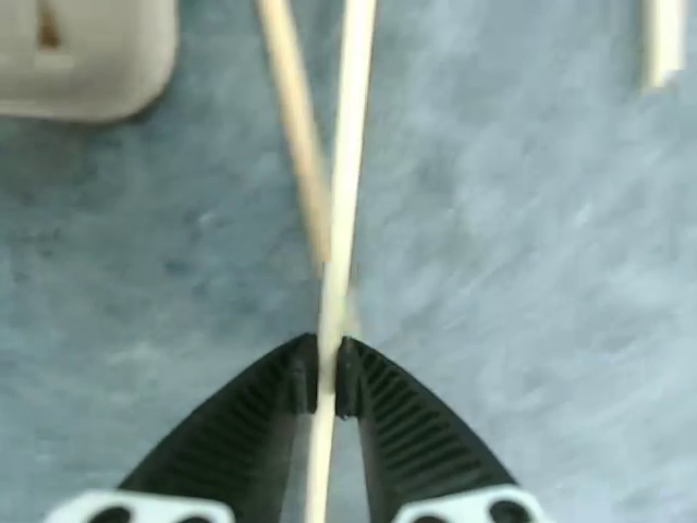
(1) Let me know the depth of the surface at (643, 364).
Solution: ~14.2 cm
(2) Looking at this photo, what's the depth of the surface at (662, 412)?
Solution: ~14.5 cm
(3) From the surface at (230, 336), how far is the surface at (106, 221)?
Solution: ~4.9 cm
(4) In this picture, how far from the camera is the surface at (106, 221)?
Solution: ~14.5 cm
